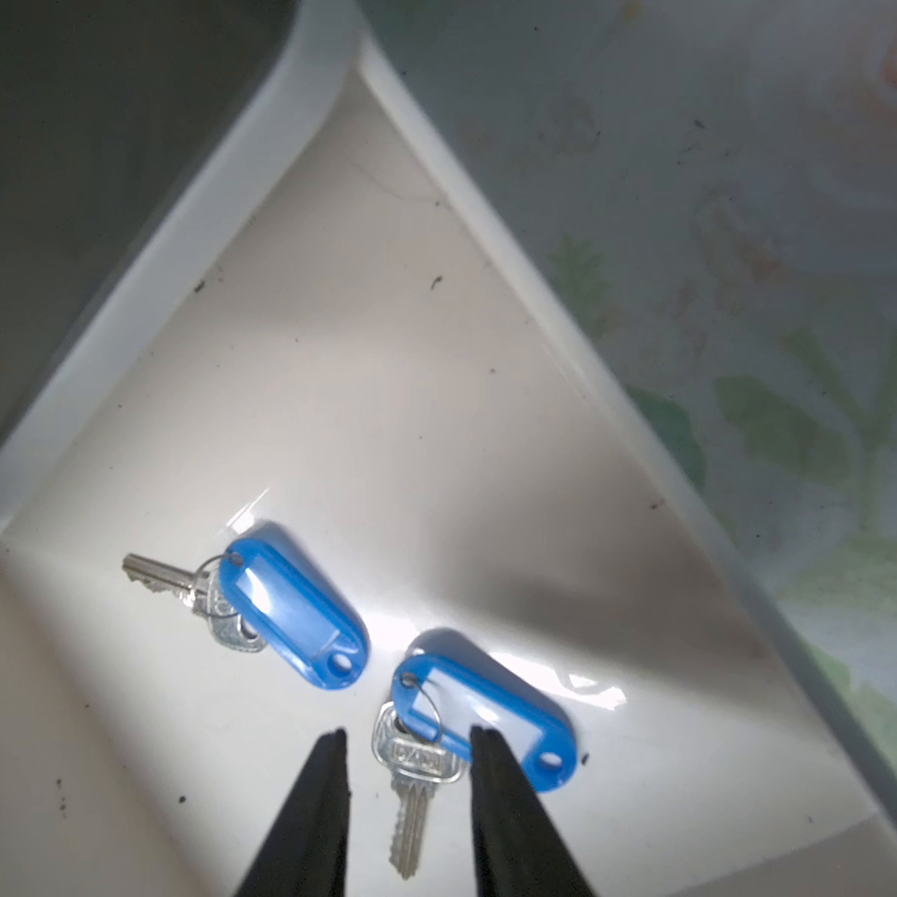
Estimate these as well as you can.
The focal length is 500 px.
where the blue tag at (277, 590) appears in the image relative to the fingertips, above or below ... above
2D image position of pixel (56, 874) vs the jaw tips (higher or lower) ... lower
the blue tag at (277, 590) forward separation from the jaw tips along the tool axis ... 0.046 m
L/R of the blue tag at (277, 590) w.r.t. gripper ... left
